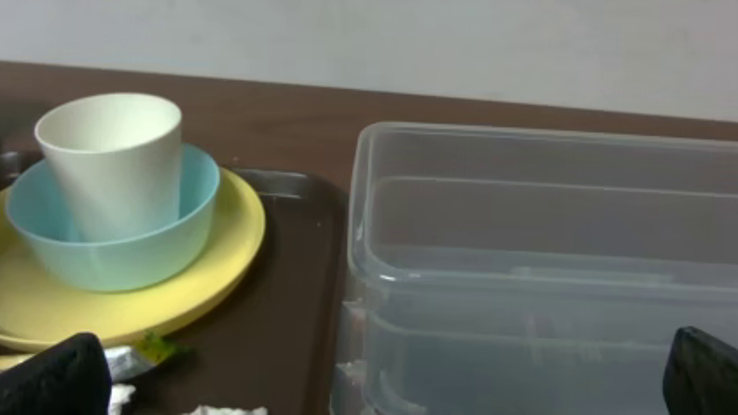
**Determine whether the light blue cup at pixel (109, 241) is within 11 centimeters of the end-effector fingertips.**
No

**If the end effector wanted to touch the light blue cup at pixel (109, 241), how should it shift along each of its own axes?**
Left by 15.5 centimeters, down by 9.8 centimeters, forward by 20.7 centimeters

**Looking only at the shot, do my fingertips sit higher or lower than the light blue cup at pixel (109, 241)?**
Lower

